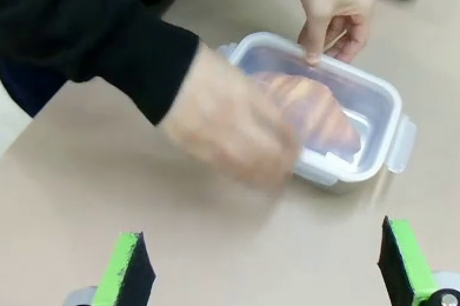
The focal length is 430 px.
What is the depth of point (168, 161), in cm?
45.0
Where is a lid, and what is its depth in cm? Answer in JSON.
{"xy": [342, 110], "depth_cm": 46.8}
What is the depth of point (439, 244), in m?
0.418
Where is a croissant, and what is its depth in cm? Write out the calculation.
Pixel: (308, 104)
Opposite edges: (284, 74), (349, 159)
Size in pixels = √((349 - 284)² + (159 - 74)²) = 107 px
True size ≈ 12.0 cm
Distance = focal length × true size / size in pixels = 430 × 12.0 / 107 = 48.2 cm
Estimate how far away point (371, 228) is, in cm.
42.4
